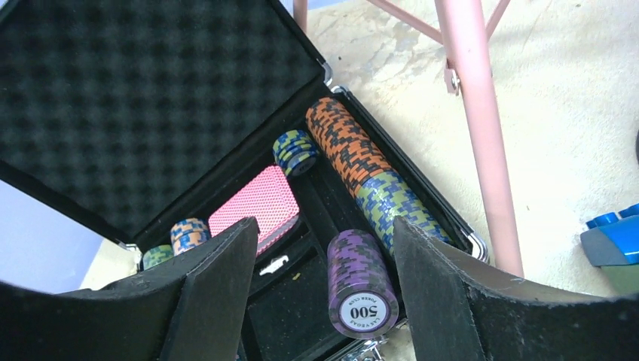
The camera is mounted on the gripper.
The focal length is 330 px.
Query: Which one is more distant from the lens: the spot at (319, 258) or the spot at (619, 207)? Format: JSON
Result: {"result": "spot at (319, 258)"}
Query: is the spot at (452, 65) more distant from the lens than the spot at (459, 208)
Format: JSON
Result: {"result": false}
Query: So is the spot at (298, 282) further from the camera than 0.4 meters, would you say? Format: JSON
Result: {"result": false}
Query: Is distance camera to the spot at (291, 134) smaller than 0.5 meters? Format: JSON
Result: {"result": true}
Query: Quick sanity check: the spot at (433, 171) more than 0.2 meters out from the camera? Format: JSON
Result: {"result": true}
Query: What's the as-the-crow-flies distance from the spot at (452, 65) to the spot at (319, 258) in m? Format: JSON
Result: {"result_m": 0.190}
